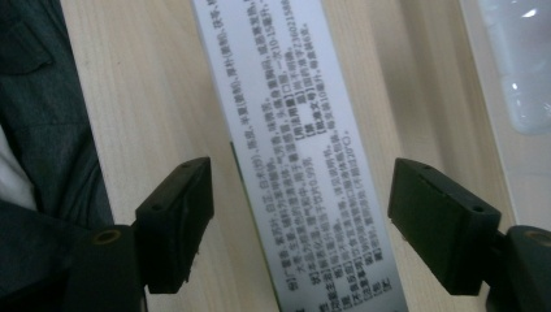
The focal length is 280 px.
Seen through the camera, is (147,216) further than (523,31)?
No

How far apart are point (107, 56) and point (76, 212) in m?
0.146

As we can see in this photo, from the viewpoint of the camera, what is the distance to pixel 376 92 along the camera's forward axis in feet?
0.531

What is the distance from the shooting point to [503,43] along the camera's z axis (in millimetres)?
107

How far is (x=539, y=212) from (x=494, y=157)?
4.5cm

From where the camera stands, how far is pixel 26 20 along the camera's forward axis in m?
0.239

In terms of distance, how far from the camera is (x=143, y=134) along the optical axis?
149 millimetres

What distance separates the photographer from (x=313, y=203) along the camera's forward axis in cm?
5.8

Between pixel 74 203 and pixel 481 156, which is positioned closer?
pixel 481 156

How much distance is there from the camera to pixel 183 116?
0.496ft

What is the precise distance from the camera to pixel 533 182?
0.172m

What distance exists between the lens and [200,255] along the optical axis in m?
0.153

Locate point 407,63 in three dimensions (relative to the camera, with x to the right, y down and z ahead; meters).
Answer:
(0.077, -0.054, 0.163)

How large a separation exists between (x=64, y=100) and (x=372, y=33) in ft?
0.804

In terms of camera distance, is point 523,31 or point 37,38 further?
point 37,38

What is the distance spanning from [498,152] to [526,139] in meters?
0.020

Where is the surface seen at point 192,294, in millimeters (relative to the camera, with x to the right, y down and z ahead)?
(-45, 76, 153)

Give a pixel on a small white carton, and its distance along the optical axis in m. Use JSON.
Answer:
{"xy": [293, 150], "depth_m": 0.057}
